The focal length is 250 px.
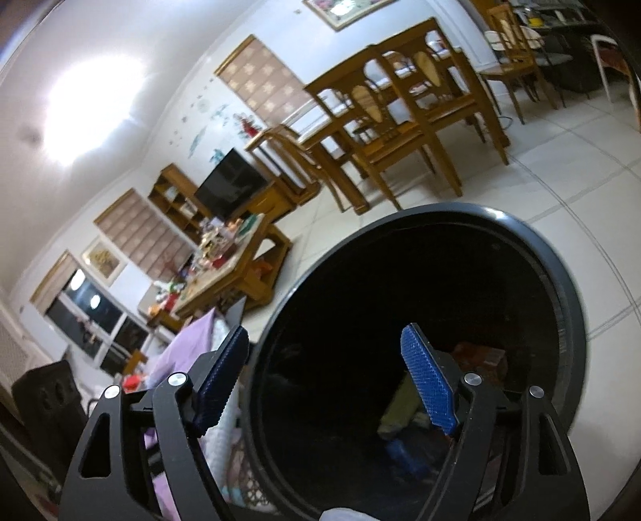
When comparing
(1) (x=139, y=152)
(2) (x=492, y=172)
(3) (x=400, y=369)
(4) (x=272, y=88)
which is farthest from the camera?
(1) (x=139, y=152)

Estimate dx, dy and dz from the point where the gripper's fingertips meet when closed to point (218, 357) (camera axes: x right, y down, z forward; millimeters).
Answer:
(-42, -1, -41)

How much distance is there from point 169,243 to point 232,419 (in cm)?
463.6

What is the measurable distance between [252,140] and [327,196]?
4.008 feet

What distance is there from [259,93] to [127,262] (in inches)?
131.01

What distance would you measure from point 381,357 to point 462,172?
65.25 inches

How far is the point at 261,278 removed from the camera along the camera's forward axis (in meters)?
2.162

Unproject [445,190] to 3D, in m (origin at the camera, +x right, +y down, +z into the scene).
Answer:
(0.836, -0.529, 1.476)

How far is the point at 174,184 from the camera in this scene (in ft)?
11.856

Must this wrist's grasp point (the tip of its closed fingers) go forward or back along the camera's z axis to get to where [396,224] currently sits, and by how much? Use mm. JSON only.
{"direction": "forward", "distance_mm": 105}

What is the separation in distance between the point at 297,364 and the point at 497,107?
2.765 meters

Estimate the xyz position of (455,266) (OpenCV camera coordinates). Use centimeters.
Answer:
(13.9, -0.2, 23.4)

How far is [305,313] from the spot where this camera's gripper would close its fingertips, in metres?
0.153

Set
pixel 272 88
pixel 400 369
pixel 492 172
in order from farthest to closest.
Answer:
pixel 272 88 > pixel 492 172 > pixel 400 369

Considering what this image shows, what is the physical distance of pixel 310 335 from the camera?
0.283 metres

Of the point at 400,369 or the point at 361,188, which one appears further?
the point at 361,188

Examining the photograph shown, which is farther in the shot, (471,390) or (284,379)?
(284,379)

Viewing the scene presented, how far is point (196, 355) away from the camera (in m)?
0.383

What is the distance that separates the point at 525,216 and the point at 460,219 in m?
1.171

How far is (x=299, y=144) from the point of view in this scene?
66.24 inches

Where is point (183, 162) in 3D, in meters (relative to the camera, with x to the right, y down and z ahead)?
(-2.449, -1.867, 3.622)

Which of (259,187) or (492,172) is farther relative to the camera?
(259,187)

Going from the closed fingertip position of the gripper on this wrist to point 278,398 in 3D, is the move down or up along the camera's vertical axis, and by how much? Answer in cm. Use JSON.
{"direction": "down", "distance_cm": 10.0}

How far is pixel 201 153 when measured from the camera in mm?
3489

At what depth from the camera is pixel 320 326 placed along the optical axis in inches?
11.38

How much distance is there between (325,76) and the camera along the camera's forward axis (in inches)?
36.07

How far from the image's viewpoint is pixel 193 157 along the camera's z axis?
3.551m
